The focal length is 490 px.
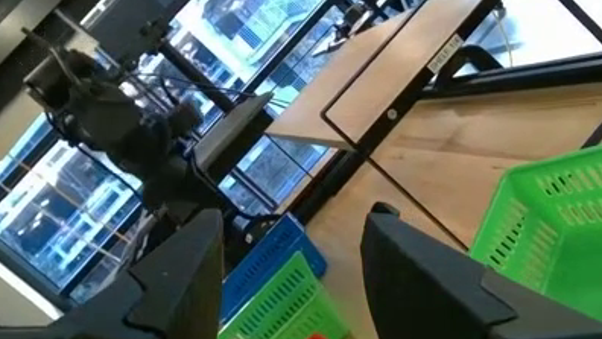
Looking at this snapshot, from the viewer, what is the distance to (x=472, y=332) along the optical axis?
0.067 m

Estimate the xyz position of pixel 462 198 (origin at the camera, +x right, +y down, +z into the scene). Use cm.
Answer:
(15.8, 2.8, 50.9)

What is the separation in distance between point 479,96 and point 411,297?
2.025 ft

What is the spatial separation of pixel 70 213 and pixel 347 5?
93.19 inches

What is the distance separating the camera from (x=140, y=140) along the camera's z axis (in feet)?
1.850

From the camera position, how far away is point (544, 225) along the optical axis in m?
0.369

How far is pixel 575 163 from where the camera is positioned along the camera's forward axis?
0.333 metres

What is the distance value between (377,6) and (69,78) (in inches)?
93.98

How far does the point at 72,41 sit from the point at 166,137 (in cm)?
294.1

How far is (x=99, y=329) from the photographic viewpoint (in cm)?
5.6

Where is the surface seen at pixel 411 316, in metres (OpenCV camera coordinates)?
(0.018, 0.024, 0.084)

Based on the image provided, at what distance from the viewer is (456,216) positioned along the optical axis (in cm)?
49.3

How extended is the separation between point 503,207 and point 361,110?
0.419ft

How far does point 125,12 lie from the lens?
10.226 feet

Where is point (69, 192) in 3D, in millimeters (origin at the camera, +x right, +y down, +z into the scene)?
(-1573, 157, 3209)

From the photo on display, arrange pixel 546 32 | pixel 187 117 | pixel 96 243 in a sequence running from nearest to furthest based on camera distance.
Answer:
pixel 187 117 < pixel 546 32 < pixel 96 243

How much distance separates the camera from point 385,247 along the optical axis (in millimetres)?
93

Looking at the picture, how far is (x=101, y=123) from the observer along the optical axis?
1.810 ft

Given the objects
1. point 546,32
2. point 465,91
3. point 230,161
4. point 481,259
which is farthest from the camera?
point 546,32

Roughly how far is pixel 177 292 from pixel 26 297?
11.615 ft

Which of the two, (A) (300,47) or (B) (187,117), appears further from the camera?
(A) (300,47)

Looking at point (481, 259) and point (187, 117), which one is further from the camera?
point (187, 117)

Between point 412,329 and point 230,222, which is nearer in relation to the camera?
point 412,329
